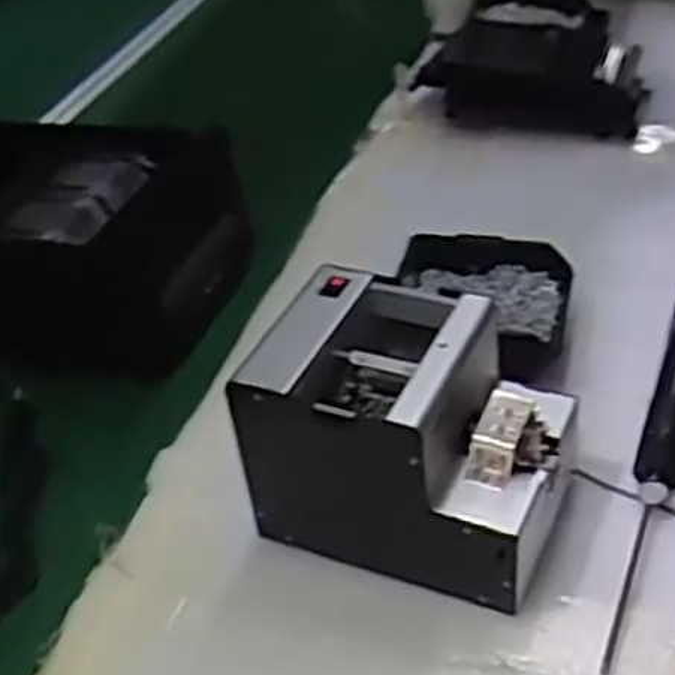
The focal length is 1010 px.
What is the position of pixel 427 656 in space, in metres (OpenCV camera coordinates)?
(0.053, 0.189, 0.590)

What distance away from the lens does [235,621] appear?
24.42 inches

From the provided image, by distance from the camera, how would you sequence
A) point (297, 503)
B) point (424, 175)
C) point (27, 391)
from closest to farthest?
point (297, 503) → point (27, 391) → point (424, 175)

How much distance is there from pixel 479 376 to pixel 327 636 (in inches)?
7.41

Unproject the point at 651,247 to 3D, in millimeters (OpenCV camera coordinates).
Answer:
(315, -90, 1007)

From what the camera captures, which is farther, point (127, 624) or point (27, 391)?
point (27, 391)

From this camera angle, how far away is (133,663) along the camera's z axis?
23.63 inches

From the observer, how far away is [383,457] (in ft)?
1.83

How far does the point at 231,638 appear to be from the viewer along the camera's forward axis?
24.07 inches

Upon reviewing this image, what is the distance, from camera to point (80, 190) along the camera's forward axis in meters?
0.88

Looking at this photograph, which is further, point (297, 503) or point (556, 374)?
point (556, 374)

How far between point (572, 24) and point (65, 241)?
25.34 inches

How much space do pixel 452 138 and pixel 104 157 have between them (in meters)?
0.37

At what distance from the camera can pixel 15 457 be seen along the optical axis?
29.63 inches

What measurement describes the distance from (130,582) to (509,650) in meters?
0.25

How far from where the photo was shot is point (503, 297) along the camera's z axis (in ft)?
2.54

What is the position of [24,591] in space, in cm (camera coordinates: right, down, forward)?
(-20.9, 17.0, 67.7)

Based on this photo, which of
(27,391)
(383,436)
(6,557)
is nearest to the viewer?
(383,436)

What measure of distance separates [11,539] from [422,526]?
0.968 feet

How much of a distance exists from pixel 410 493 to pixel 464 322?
0.11 meters

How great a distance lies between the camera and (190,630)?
61.7 cm

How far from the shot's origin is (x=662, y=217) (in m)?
1.00
